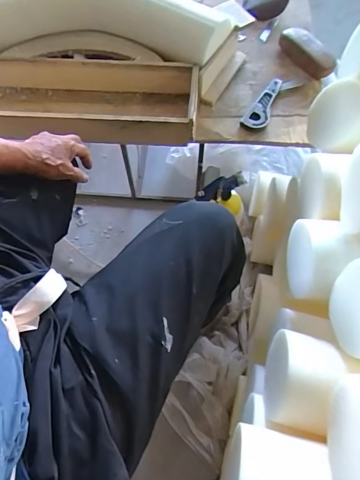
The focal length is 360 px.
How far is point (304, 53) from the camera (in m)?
0.84
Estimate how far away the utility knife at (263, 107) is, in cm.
80.9
